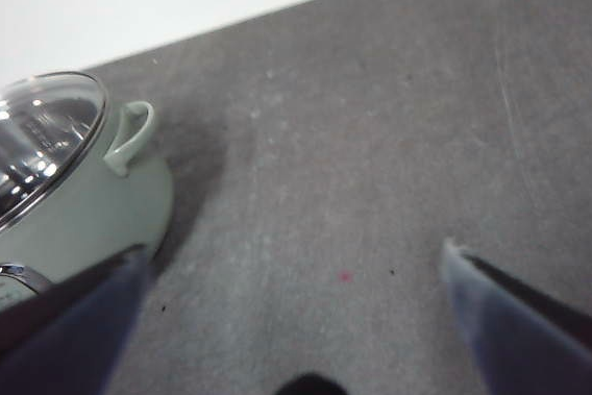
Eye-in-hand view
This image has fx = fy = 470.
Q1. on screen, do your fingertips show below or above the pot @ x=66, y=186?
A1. Below

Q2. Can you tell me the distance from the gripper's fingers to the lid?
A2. 42.6 centimetres

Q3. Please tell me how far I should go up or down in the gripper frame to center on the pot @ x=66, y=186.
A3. Down by 6.6 centimetres

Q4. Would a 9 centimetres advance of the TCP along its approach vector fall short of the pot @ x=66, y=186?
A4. Yes

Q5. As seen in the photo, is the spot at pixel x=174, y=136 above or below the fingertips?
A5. Above

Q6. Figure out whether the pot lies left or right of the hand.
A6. Left

